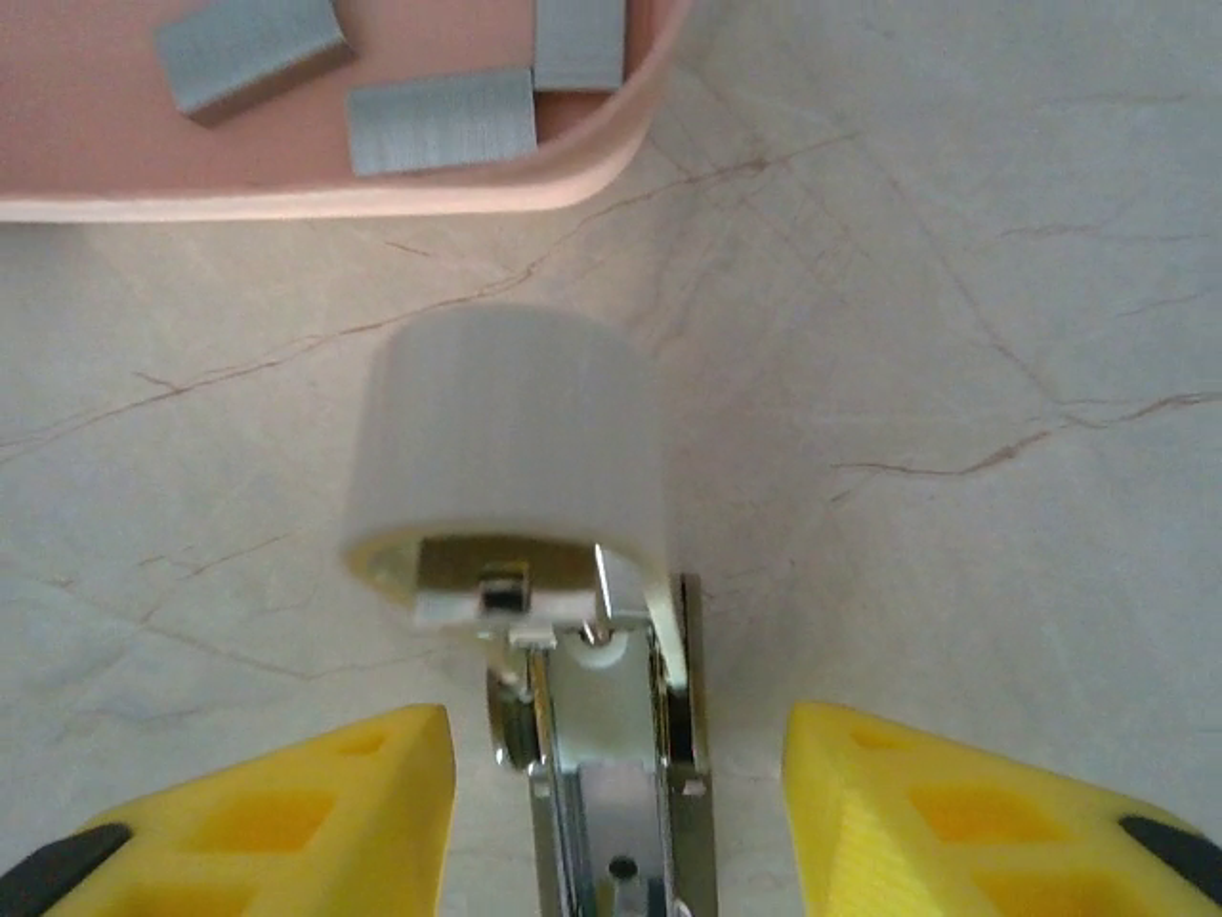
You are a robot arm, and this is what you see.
Input: I'd like the real length of the ribbed grey staple strip at (464, 119), please. (Unit: cm) Format: JSON
Output: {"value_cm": 2.6}
Input: What's the minimum gripper opening that fits around the ribbed grey staple strip at (464, 119) (cm)? Format: JSON
Output: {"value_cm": 1.2}
